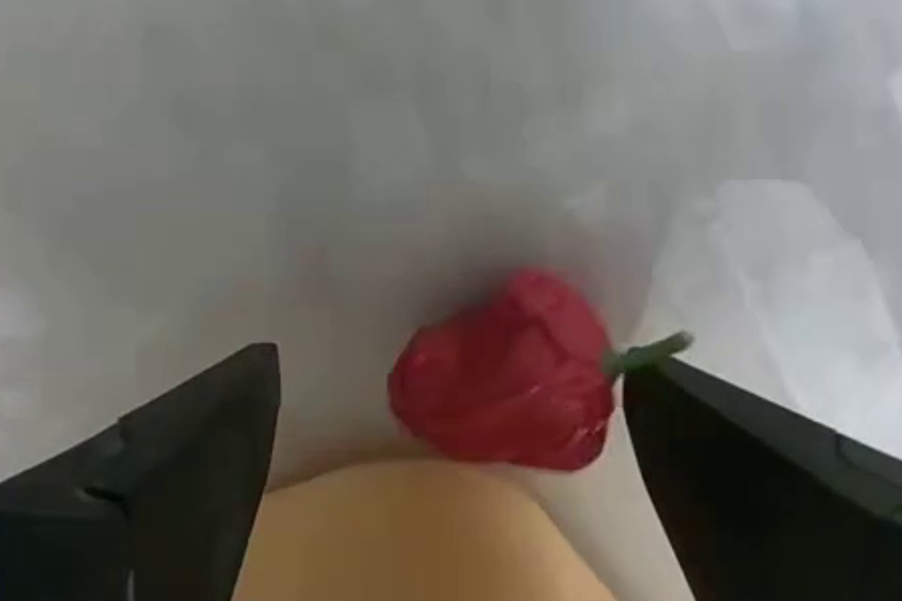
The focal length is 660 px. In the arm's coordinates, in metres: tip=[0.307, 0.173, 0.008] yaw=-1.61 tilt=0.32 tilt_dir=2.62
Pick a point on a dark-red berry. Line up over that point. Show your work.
Dark-red berry: at (513, 380)
Where the gripper would land: (457, 367)
Gap right in the picture: about 0.009 m
Gap up in the picture: about 0.004 m
Picture right, in the arm's axes = (cos(yaw), sin(yaw)) = (cos(-1.61), sin(-1.61)) = (-0.039, -0.999)
Picture up, in the arm's axes = (-sin(yaw), cos(yaw)) = (0.999, -0.039)
Move = gap right * picture right + gap up * picture up = 0.009 * (-0.039, -0.999) + 0.004 * (0.999, -0.039) = (0.004, -0.009) m
Goal = tip + move = (0.307, 0.173) + (0.004, -0.009) = (0.311, 0.164) m
Distance to move = sqrt(0.004^2 + (-0.009)^2) = 0.010 m
Already lined up (within 0.02 m)? 0.010 < 0.02, so yes
